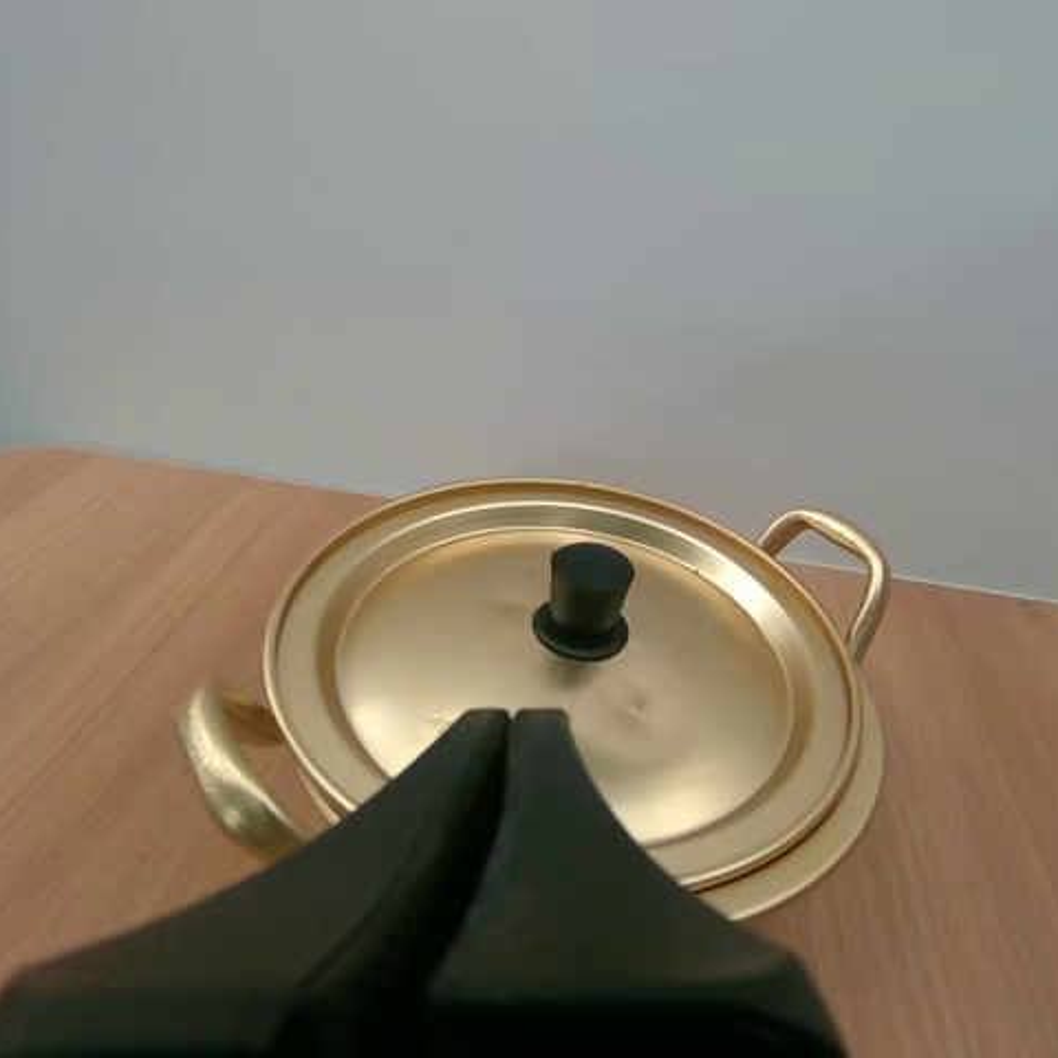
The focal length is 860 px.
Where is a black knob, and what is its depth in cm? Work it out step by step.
Location: (585, 600)
Edge pixels: (576, 661), (589, 542)
Apparent span = √((589 - 576)² + (661 - 542)²) = 120 px
Real span ≈ 3.2 cm
Distance from the camera = focal length × real span / apparent span = 860 × 3.2 / 120 = 22.9 cm
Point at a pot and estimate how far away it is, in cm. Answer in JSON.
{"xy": [840, 796], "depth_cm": 21.1}
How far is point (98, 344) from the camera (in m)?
0.420
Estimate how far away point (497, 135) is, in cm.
35.2
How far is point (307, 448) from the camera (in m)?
0.440
